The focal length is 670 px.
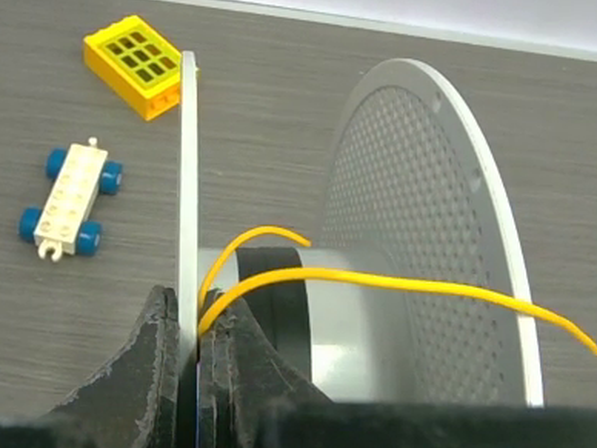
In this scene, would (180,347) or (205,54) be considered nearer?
(180,347)

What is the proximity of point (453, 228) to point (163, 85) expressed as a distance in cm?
49.3

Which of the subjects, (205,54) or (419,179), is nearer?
(419,179)

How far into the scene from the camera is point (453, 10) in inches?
30.67

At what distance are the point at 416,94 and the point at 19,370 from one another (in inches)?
15.69

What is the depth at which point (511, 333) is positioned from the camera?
0.131 metres

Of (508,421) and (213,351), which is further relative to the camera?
(213,351)

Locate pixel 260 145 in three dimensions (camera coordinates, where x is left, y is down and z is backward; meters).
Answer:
(0.038, -0.074, -0.631)

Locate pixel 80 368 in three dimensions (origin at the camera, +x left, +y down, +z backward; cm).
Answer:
(16.3, 10.8, -47.9)

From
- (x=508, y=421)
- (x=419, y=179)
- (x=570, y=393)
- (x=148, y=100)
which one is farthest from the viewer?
(x=148, y=100)

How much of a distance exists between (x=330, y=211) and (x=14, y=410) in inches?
12.98

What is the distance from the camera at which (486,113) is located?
71.9cm

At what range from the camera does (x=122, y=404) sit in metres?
0.081

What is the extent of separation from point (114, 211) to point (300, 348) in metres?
0.402

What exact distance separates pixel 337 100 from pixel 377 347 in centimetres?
51.9

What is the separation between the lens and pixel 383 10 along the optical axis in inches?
30.72

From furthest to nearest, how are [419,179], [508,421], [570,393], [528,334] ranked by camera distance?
1. [570,393]
2. [419,179]
3. [528,334]
4. [508,421]

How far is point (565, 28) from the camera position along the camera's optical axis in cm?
80.7

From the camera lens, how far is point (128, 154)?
23.36 inches

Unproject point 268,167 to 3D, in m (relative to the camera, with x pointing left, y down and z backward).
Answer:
(0.030, -0.053, -0.620)

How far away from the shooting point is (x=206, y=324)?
4.71 inches

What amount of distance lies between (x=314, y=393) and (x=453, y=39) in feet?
2.444

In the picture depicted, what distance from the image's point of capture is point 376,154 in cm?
20.4
